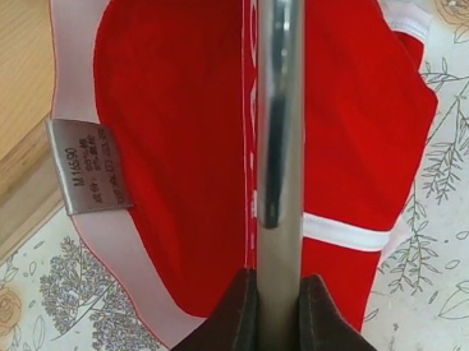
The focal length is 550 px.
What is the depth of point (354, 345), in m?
0.093
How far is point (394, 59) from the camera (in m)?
0.253
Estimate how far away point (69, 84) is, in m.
0.177
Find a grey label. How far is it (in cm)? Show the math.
Location: (82, 139)
Endpoints: (78, 122), (100, 210)
Size in the image = √((100 - 78)² + (210 - 122)²) = 91 px
Physical size ≈ 2.9 cm
Depth = focal length · physical size / size in the image = 550 · 2.9 / 91 = 17.5 cm
